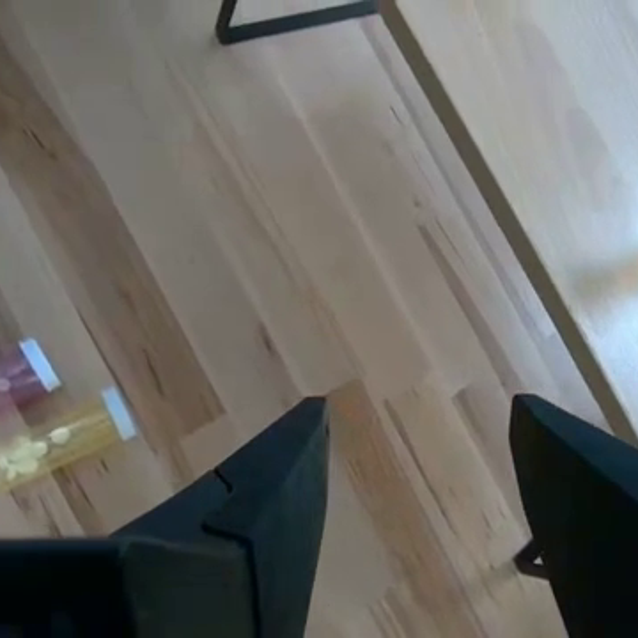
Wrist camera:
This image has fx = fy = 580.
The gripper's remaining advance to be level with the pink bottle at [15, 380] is 150 mm.
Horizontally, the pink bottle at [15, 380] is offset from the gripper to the left.
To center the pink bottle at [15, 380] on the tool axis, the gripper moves 184 mm left and 68 mm down.
